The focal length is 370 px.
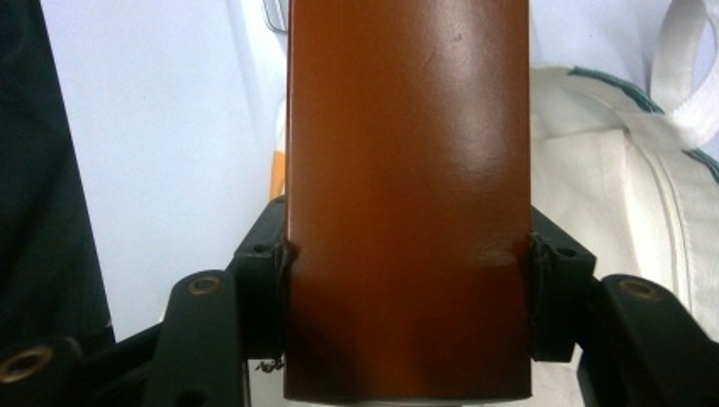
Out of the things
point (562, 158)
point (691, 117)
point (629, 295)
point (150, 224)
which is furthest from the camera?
point (150, 224)

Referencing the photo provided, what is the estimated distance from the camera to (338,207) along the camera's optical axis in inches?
3.22

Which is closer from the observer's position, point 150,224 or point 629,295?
point 629,295

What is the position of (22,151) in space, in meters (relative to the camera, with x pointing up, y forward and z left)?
(0.047, 0.333, 0.305)

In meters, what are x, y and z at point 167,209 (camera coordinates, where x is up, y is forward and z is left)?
(-0.005, 0.272, 0.142)

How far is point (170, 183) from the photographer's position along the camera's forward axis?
27.3 cm

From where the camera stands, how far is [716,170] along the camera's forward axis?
0.172 metres

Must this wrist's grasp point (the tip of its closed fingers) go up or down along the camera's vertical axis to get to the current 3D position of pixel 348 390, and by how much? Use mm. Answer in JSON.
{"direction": "down", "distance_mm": 34}

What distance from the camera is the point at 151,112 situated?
0.896 ft

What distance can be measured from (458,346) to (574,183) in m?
0.185

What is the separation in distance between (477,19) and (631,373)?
73 mm

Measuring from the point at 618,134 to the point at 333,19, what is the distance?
186 mm

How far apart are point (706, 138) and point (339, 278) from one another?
0.597 feet

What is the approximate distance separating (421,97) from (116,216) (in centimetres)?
27.2

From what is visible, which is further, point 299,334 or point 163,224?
point 163,224

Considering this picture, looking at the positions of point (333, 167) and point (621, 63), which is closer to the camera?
point (333, 167)

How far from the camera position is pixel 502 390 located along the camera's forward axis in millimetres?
79

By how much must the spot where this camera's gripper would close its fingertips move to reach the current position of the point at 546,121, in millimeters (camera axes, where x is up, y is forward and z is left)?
(56, 109, -105)

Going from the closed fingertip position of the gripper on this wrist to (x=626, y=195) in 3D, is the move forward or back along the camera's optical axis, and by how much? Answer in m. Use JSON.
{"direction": "forward", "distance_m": 0.086}

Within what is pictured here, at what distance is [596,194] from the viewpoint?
0.212 m

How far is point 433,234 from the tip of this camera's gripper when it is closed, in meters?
0.032

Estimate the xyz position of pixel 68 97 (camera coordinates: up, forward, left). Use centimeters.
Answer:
(7.8, 27.1, 21.5)

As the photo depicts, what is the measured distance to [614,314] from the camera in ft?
0.200

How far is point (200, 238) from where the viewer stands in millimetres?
273

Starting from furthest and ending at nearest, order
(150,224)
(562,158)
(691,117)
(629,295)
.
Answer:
(150,224) > (562,158) > (691,117) > (629,295)

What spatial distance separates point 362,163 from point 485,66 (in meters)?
0.035

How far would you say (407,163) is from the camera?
82mm
